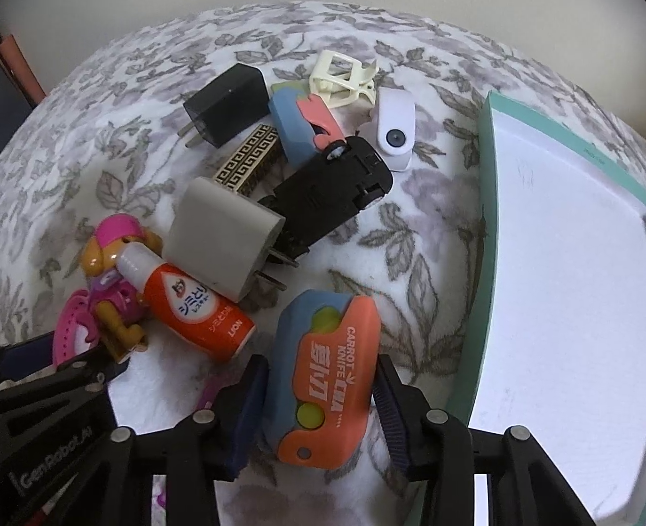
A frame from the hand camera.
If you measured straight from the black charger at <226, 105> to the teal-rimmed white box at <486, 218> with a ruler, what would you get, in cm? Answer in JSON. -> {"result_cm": 16.6}
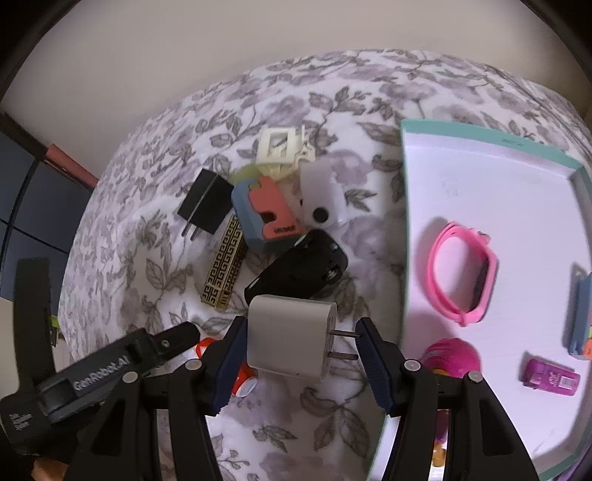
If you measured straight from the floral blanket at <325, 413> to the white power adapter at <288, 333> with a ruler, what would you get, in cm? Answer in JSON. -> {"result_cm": 8.0}
